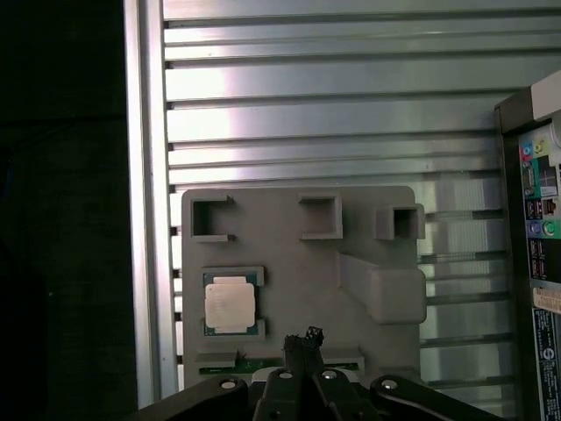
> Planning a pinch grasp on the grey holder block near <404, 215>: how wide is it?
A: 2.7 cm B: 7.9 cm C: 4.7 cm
C
